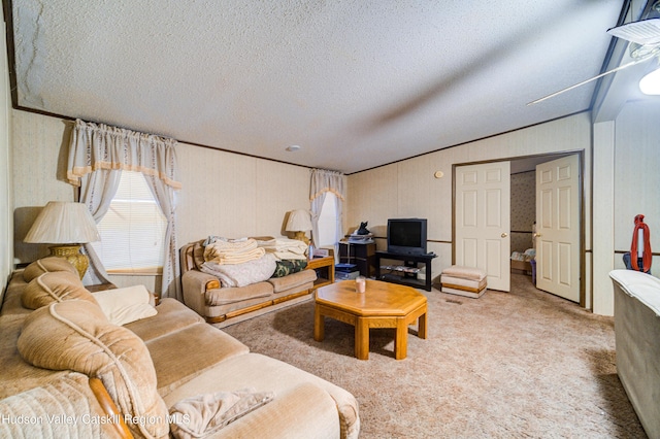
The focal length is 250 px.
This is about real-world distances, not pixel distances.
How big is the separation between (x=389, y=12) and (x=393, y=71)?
0.57m

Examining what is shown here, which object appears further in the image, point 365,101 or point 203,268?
point 203,268

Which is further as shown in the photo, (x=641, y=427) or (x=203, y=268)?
(x=203, y=268)

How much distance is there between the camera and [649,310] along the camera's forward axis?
127 cm

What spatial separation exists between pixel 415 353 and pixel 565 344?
1417 mm

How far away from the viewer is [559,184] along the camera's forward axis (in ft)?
11.6

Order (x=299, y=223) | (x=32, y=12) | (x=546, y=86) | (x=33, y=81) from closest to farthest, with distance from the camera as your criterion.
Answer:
(x=32, y=12), (x=33, y=81), (x=546, y=86), (x=299, y=223)

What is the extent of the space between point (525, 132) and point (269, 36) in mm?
3739

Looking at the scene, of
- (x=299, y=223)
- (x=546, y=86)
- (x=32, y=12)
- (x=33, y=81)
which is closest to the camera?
(x=32, y=12)

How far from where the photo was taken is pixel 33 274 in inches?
58.1

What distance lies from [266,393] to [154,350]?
0.99 metres

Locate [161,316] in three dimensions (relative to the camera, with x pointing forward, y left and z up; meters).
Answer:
(1.92, 1.28, -0.74)

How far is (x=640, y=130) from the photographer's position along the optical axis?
2811 millimetres

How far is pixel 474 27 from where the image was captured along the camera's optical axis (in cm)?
167

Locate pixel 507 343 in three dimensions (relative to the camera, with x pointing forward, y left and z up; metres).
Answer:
(2.32, -1.64, -1.14)

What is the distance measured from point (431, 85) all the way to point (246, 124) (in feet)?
6.34

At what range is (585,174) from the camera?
3.15 meters

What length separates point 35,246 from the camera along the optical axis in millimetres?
2295

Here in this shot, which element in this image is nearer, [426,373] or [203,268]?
[426,373]

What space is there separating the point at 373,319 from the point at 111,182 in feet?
9.66

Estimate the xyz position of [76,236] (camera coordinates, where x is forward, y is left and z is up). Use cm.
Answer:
(205, 206, -14)

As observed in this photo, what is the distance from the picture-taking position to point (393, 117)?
2.92 meters

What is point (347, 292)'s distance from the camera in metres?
2.56
